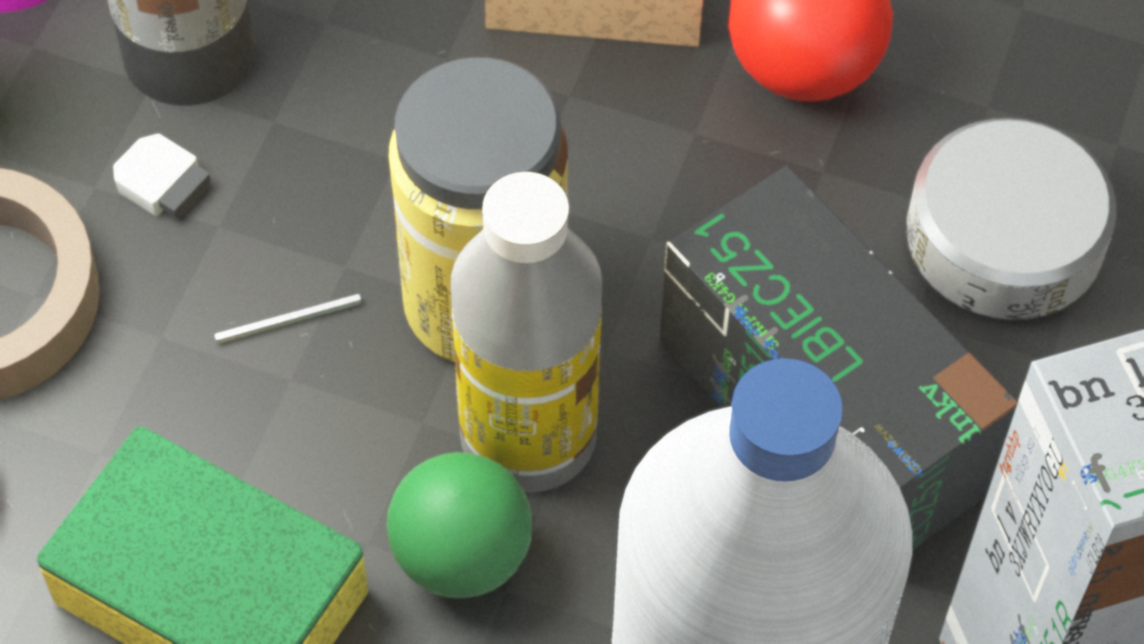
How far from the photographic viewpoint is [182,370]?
1.045 metres

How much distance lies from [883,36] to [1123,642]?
32.8 centimetres

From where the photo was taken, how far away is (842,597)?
72.1cm

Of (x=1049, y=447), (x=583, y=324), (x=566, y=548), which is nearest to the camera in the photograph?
(x=1049, y=447)

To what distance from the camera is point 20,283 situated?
106.6cm

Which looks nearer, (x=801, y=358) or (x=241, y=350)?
(x=801, y=358)

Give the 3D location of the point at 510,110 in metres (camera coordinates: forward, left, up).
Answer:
(0.951, 0.023, 0.080)

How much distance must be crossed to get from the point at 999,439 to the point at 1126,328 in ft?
0.396

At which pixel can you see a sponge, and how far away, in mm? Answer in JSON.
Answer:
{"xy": [198, 556], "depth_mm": 957}

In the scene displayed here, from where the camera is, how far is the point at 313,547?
960 millimetres

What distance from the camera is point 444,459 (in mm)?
968

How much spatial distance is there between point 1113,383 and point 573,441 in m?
0.265

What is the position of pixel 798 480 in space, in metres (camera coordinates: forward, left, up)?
(0.690, -0.063, -0.044)

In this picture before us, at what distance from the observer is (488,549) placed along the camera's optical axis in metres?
0.953

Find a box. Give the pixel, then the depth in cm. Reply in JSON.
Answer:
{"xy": [844, 326], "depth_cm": 96.9}

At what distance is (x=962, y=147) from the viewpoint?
3.490 ft

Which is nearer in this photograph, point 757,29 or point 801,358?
point 801,358

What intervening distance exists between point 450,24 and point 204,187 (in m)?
0.140

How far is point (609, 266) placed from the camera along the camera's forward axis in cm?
107.3
